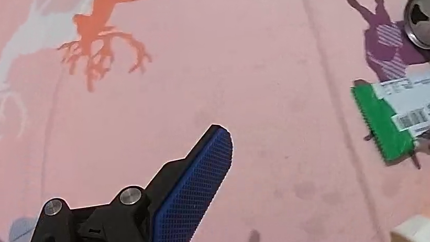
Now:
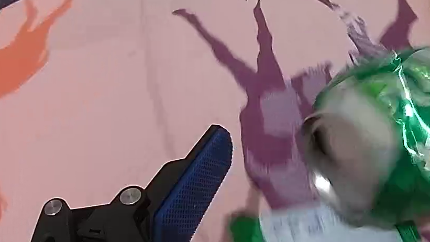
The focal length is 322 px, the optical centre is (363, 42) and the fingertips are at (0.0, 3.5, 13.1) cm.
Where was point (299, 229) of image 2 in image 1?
[398, 86]
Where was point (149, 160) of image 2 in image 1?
[303, 47]
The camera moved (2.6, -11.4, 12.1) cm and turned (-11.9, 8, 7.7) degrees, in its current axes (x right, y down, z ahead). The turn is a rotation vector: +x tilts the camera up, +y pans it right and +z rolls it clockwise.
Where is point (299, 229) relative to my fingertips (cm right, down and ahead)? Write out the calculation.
Same point in image 1: (398, 86)
Lens distortion: too large to triangulate
Estimated depth ≈ 14.1 cm
Right of the camera ≈ -3.2 cm
Down from the camera ≈ 9.5 cm
From the fingertips = (right, down, depth) − fingertips = (-3.2, 9.5, 14.1) − (0.0, 3.5, 13.1) = (-3.2, 6.0, 1.0) cm
Between the fingers? no
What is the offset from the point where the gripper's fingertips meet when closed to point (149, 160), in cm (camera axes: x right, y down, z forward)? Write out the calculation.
Same point in image 1: (303, 47)
Lens distortion: too large to triangulate
Estimated depth ≈ 14.7 cm
Right of the camera ≈ -12.4 cm
Down from the camera ≈ 6.8 cm
From the fingertips = (right, down, depth) − fingertips = (-12.4, 6.8, 14.7) − (0.0, 3.5, 13.1) = (-12.4, 3.3, 1.6) cm
Between the fingers? no
